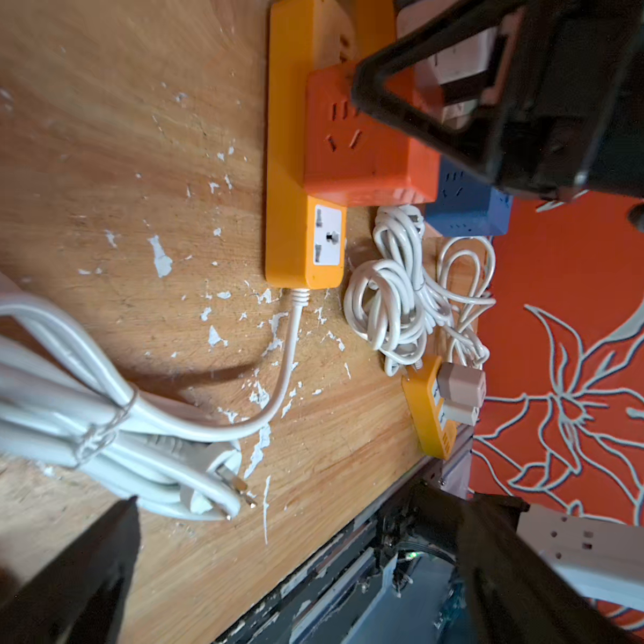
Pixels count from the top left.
Question: In 3D, how far are the fingertips from the yellow socket strip at pixel (312, 28) in centimetres? A rough figure will do.
Answer: 21 cm

